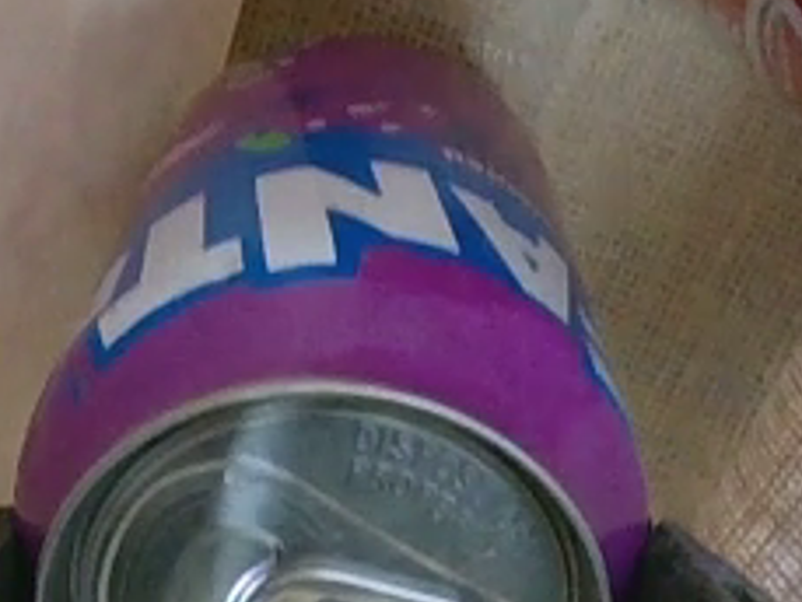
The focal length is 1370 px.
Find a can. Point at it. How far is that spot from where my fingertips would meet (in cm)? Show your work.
Where the fingertips would meet: pixel (336, 572), depth ≈ 14.9 cm
Can: pixel (334, 498), depth ≈ 12.2 cm
Forward = object depth - fingertip depth = 12.2 - 14.9 = -2.7 cm
Right of the fingertips ≈ 0.0 cm
Down from the fingertips ≈ -1.0 cm
Total distance = √(forward² + right² + down²) = √((-2.7)² + 0.0² + (-1.0)²) = 2.9 cm
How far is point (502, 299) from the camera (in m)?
0.129
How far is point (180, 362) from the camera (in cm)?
12.2
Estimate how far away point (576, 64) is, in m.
0.223
